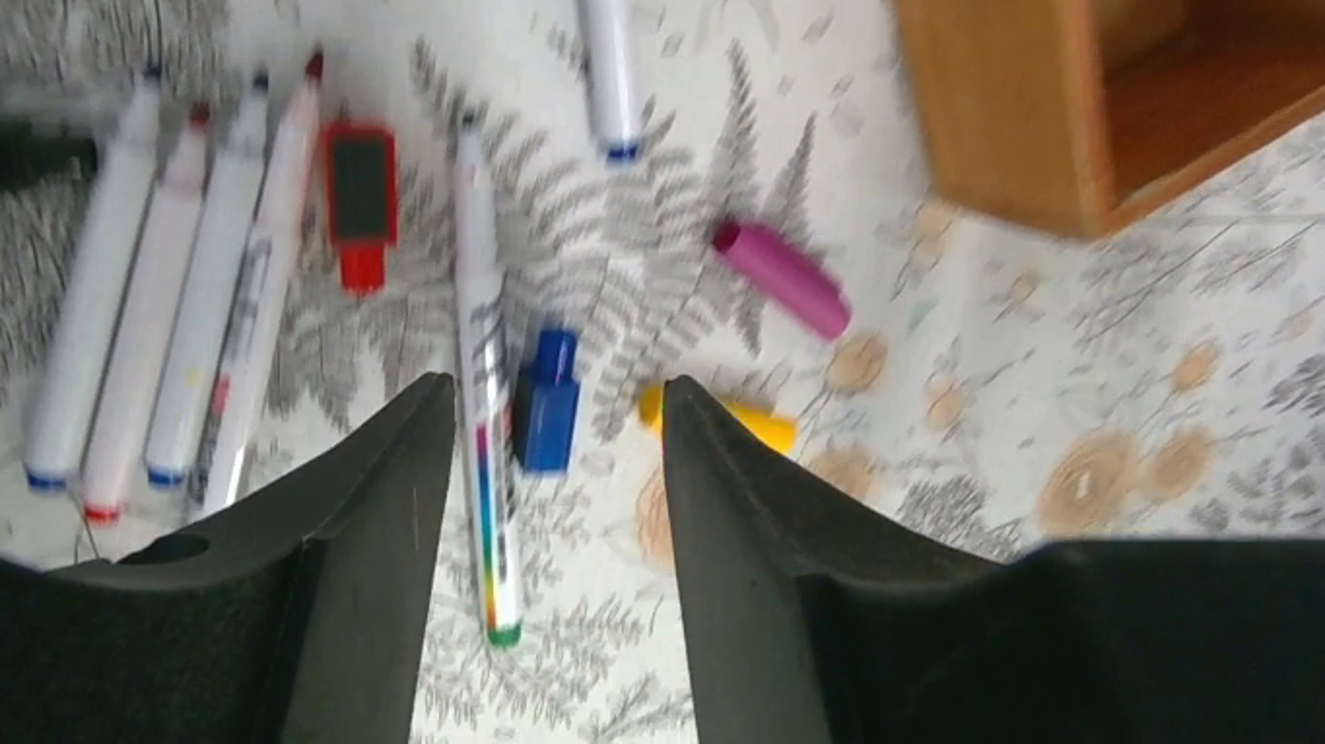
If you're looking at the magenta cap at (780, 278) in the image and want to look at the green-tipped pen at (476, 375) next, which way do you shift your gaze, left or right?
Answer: left
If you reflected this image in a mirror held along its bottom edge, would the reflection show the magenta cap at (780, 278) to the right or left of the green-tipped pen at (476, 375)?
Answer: right
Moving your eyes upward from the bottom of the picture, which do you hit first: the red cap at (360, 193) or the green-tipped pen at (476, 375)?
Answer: the green-tipped pen
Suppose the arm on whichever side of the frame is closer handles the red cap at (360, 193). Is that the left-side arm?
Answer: yes
